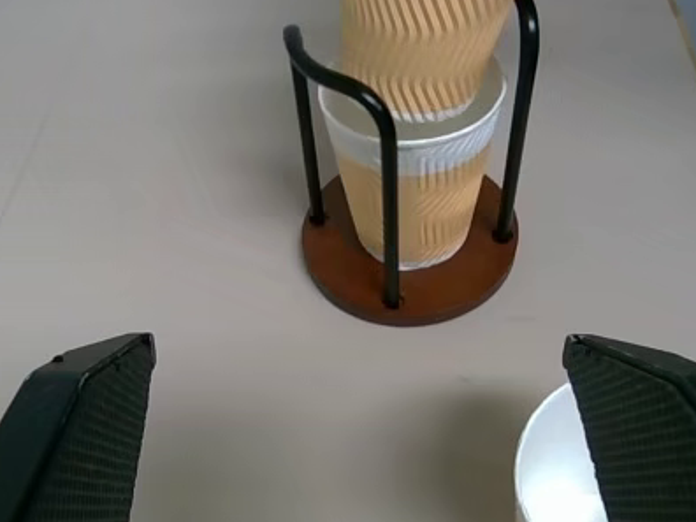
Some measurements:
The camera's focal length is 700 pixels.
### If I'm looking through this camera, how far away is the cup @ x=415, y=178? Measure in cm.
Approximately 26.7 cm.

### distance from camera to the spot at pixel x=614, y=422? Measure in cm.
About 9.3 cm.

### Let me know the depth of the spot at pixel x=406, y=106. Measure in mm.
Close to 251 mm.

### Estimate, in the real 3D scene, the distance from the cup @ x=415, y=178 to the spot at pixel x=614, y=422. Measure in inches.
Looks like 7.2 in.

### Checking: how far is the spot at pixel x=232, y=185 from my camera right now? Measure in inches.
The camera is 14.7 in from the spot at pixel x=232, y=185.

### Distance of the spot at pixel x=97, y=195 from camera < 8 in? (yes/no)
No

